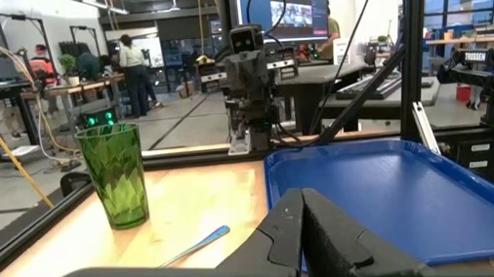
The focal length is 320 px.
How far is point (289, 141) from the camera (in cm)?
81.8
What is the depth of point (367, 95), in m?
0.746
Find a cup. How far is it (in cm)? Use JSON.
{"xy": [109, 143], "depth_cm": 46.4}
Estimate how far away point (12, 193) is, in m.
2.964
